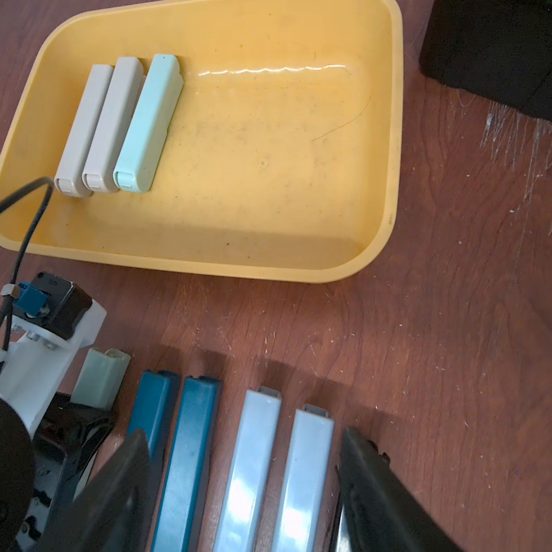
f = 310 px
Is the yellow storage box at 390,158 located at the right of the gripper, in this picture? Yep
How deep is the yellow storage box at 390,158 relative to the fingertips, in the gripper's pointing direction? 6.2 in
In camera terms, does the TCP go up or down to point at the yellow storage box at 390,158? Up
